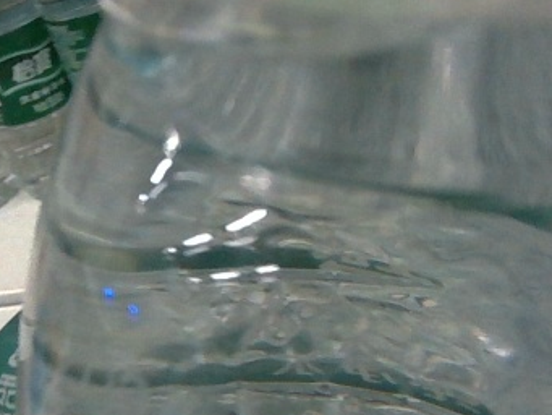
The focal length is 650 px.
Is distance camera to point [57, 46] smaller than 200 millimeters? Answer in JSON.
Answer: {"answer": false}
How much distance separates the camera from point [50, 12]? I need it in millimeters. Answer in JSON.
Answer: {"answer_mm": 342}
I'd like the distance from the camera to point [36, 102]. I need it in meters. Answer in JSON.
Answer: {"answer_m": 0.377}
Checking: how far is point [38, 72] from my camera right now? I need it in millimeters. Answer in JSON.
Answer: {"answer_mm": 370}
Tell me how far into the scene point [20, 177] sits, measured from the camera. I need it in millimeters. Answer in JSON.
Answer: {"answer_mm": 428}
